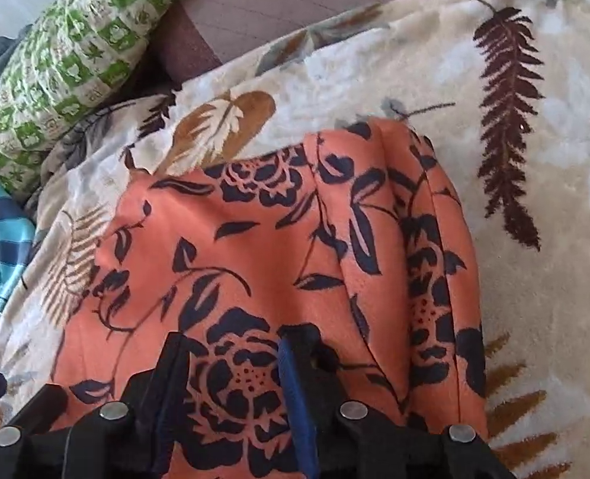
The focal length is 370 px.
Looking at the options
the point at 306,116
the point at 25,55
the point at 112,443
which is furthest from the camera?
the point at 25,55

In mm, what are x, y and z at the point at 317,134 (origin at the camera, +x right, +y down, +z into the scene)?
(12, -52, 176)

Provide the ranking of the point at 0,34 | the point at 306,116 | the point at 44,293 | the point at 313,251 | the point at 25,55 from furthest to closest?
the point at 0,34, the point at 25,55, the point at 44,293, the point at 306,116, the point at 313,251

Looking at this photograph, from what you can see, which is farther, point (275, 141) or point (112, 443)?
point (275, 141)

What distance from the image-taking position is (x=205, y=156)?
0.326 m

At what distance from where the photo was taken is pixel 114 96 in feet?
1.381

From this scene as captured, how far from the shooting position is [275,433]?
0.114 metres

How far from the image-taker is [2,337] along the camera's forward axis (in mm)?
315

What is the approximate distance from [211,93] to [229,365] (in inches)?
12.86

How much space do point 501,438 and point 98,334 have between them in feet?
0.681

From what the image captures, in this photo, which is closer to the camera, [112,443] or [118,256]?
[112,443]

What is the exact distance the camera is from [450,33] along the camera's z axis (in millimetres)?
258

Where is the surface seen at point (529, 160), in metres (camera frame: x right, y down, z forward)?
(0.143, -0.046, 0.182)

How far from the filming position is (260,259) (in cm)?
15.9

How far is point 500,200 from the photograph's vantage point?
0.180 m

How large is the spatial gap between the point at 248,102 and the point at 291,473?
1.032ft

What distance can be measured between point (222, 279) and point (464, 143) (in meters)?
0.170

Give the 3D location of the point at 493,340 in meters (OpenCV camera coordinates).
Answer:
(0.094, 0.045, 0.147)

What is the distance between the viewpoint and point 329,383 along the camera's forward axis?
0.090m

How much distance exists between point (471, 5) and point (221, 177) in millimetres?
266

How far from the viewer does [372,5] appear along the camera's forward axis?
0.302m

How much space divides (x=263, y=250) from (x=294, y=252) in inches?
0.54
